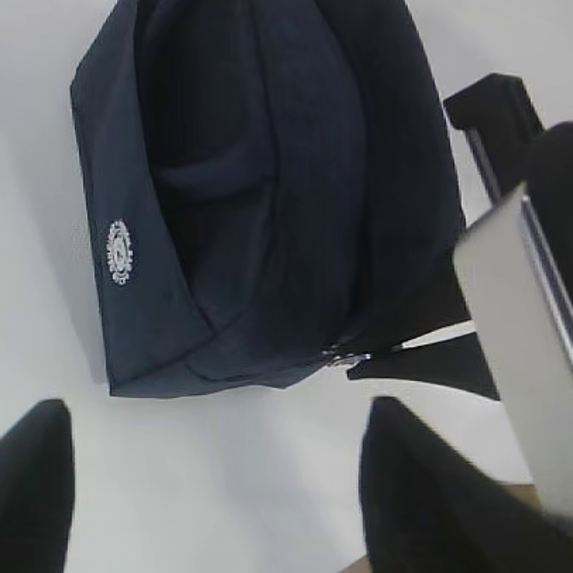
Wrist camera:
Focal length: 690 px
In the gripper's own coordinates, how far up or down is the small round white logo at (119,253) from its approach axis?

Down 4.5 centimeters

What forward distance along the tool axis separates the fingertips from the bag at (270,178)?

Around 14.6 centimeters

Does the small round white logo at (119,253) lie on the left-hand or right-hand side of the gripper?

Left

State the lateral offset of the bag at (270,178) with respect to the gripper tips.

Right 2.0 centimeters

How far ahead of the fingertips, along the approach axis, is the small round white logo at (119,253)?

Around 22.1 centimeters

